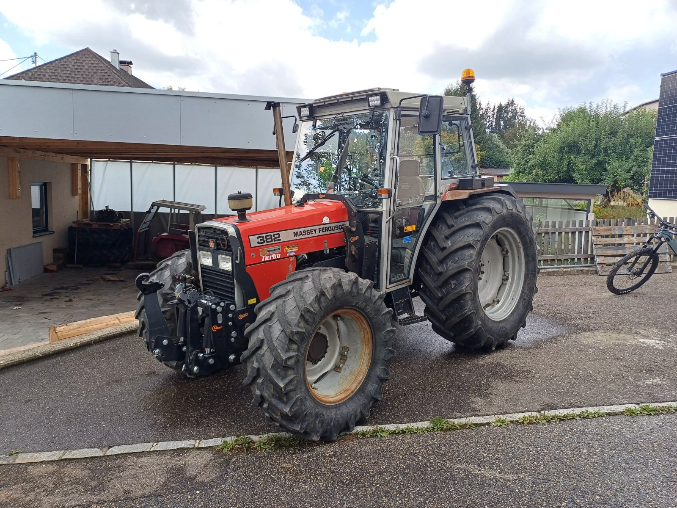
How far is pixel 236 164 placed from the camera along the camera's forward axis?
14336mm

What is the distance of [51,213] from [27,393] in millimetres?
9859

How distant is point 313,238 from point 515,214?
2.36 metres

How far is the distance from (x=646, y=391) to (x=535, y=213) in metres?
12.7

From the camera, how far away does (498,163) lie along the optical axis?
4706 centimetres

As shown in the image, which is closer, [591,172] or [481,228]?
[481,228]

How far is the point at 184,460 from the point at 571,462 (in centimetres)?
251

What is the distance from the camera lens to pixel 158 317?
12.6 feet

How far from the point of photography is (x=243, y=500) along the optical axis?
9.30 feet

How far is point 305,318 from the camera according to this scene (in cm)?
330

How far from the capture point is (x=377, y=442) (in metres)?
3.44

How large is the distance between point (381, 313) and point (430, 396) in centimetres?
97

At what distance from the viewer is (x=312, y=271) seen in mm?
3586

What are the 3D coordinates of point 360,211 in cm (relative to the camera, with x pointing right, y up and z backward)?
(20, 39, -450)

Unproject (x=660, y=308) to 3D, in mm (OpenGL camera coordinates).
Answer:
(4510, -767, -6918)

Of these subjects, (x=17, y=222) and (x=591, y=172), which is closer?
(x=17, y=222)

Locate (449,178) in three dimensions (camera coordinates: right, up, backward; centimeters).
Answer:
(116, 80, -518)

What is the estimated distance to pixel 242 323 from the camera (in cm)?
378

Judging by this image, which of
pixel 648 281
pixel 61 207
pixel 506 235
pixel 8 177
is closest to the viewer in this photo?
pixel 506 235

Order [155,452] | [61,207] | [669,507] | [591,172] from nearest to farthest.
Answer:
[669,507], [155,452], [61,207], [591,172]

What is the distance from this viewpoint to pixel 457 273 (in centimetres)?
466

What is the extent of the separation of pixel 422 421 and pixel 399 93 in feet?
9.08
